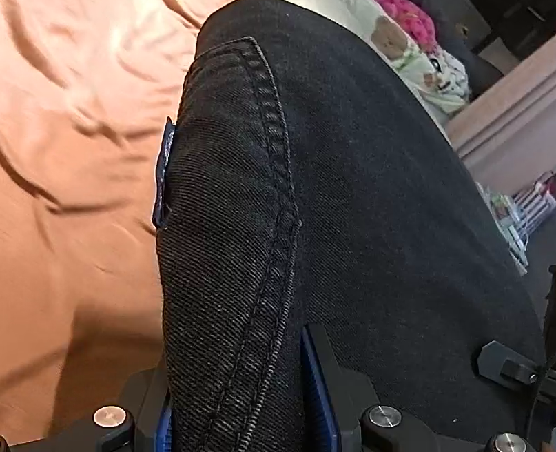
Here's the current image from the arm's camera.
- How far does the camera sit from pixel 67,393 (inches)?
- 8.4 in
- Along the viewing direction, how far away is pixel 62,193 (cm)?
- 29.0 cm
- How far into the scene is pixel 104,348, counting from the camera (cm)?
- 25.0 cm
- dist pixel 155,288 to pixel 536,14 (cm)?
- 233.4 cm
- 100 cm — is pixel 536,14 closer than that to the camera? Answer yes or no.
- no
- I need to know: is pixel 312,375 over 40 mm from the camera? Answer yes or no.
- yes
